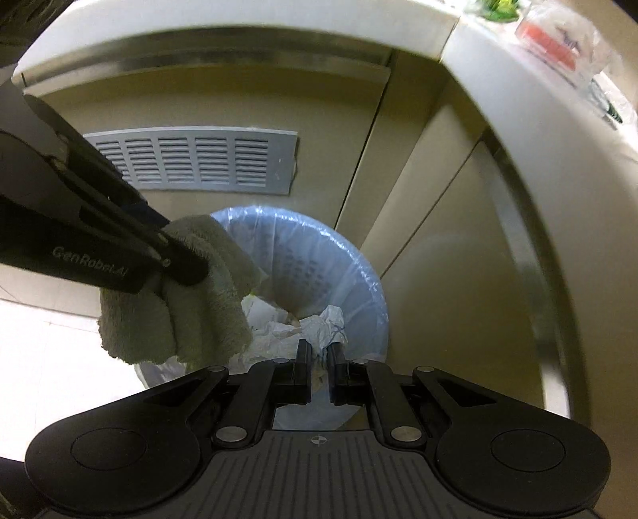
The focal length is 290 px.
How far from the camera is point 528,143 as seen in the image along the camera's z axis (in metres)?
0.088

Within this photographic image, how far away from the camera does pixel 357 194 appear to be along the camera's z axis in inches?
11.91

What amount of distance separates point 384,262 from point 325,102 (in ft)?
0.558

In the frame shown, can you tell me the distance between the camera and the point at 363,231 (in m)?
0.356

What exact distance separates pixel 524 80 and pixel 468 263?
0.111m

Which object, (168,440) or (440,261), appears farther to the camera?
(440,261)

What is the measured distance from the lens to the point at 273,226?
0.328 meters

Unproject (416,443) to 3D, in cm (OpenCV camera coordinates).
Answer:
(2.1, 3.4, 5.2)

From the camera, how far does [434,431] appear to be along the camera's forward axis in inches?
2.48

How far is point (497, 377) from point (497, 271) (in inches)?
2.14

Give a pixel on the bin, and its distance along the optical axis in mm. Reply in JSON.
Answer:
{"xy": [351, 280], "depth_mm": 309}

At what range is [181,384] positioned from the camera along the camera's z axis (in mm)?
75

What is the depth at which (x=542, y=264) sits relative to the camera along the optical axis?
101 mm

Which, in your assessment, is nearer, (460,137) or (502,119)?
(502,119)

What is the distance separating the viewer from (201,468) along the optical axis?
0.044 metres

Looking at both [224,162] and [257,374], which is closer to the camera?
[257,374]

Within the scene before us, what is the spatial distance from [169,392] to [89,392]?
88.0 centimetres

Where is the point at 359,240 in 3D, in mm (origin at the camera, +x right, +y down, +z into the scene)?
(56, -43, 374)
